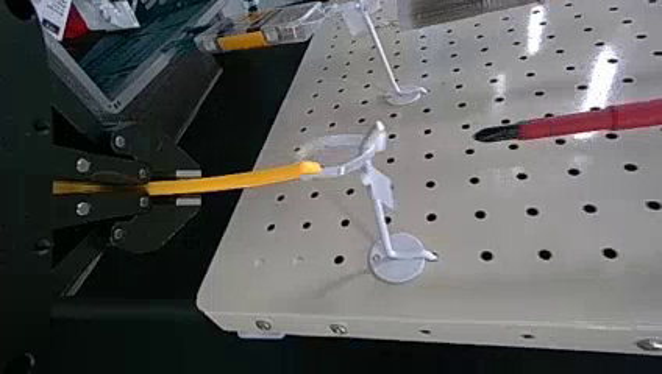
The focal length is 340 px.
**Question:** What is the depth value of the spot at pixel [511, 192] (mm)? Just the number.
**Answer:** 213

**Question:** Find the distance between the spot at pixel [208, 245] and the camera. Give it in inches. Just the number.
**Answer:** 11.2

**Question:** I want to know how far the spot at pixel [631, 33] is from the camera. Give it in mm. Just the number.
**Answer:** 286

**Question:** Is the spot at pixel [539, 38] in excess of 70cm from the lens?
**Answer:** No

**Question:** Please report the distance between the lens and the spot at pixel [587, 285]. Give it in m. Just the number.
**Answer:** 0.164

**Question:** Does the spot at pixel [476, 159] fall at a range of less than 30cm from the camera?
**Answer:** Yes

